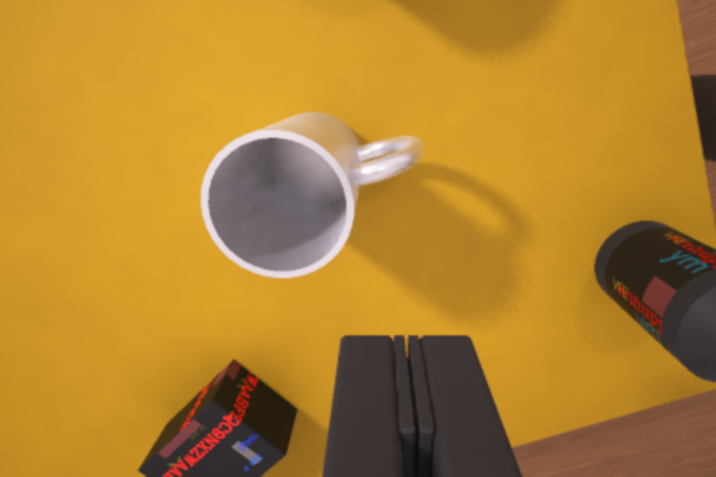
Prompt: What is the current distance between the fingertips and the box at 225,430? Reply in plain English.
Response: The gap is 10.0 inches.

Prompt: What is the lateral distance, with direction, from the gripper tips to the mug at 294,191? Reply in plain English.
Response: 2.4 inches left, approximately.

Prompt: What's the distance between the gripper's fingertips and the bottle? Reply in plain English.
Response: My estimate: 7.7 inches.

